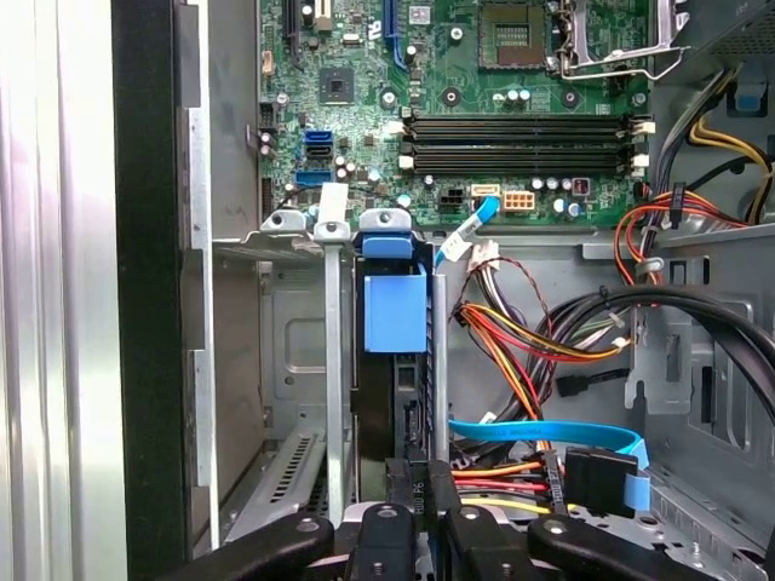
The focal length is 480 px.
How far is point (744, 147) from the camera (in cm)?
24.9
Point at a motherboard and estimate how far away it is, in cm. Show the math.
Pixel: (437, 105)
Edge pixels: (259, 114), (646, 114)
Apparent size = 646 - 259 = 387 px
Physical size ~ 24.1 cm
Distance = focal length * physical size / apparent size = 480 * 24.1 / 387 = 29.9 cm
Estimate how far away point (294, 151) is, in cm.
29.8
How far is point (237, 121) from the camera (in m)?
0.261
